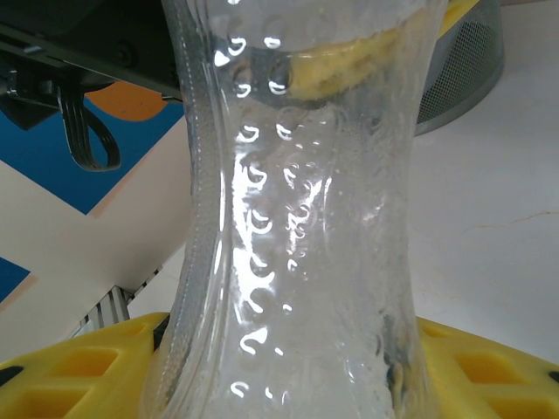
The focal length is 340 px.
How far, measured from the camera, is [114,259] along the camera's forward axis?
61.0 cm

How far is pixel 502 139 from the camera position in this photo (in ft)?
1.144

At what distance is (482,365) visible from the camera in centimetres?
7.2

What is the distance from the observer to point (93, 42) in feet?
0.270

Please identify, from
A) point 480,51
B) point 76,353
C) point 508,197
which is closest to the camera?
point 76,353

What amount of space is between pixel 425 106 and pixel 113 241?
0.530 meters

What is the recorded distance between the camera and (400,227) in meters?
0.334

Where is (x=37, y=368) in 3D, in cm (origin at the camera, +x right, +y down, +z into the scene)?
(-4.5, 3.0, 6.3)

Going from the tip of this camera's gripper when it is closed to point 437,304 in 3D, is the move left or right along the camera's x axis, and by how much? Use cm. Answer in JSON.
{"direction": "right", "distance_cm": 13.3}

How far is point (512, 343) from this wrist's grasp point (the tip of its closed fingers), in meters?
0.231

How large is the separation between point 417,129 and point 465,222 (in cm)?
14.5

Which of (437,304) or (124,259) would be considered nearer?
(437,304)

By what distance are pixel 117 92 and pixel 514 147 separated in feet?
1.717

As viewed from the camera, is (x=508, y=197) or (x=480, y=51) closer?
(x=508, y=197)

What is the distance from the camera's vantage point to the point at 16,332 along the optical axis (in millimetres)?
568

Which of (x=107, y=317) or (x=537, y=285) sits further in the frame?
(x=107, y=317)

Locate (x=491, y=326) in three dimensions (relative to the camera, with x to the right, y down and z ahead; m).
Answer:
(0.160, 0.088, 0.255)

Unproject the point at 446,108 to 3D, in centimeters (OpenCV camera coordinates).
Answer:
(19.5, -11.7, 39.4)

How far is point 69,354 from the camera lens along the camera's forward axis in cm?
7.1

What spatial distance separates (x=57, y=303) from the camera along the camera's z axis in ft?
1.924

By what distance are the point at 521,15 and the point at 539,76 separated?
139mm

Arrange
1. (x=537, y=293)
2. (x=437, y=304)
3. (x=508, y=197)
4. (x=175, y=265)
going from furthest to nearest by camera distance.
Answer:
(x=175, y=265) > (x=508, y=197) > (x=437, y=304) > (x=537, y=293)

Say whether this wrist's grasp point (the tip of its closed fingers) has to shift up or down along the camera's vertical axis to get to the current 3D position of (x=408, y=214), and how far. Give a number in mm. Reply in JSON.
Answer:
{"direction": "up", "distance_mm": 29}

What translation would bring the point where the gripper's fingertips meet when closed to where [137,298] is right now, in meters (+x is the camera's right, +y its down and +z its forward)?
(-0.232, 0.112, 0.467)

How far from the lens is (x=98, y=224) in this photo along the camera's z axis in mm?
572

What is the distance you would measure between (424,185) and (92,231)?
0.515 meters

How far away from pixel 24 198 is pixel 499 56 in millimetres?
662
